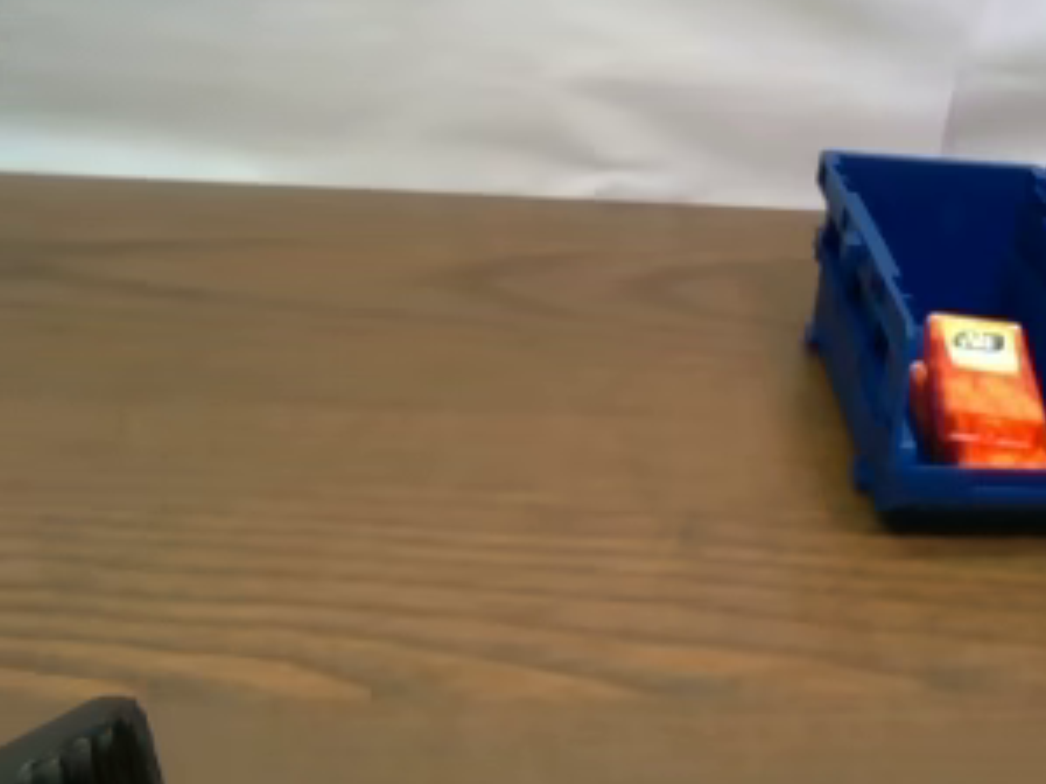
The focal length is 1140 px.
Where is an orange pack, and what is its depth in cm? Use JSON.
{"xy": [974, 393], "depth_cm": 39.6}
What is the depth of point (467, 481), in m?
0.402
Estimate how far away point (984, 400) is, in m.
0.396
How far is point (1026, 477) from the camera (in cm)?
37.7
